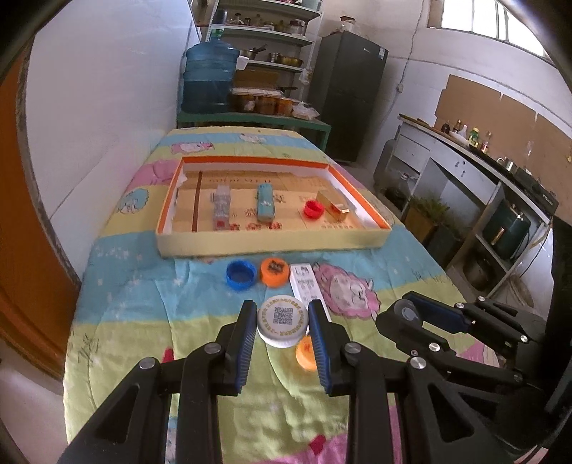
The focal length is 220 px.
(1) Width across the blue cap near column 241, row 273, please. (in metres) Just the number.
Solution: 0.030
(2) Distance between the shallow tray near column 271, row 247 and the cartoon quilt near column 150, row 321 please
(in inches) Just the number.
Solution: 5.8
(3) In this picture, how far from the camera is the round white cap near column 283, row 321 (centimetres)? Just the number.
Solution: 11.6
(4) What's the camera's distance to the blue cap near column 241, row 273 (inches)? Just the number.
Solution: 8.6
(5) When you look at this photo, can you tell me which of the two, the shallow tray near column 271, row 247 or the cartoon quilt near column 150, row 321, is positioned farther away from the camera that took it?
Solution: shallow tray
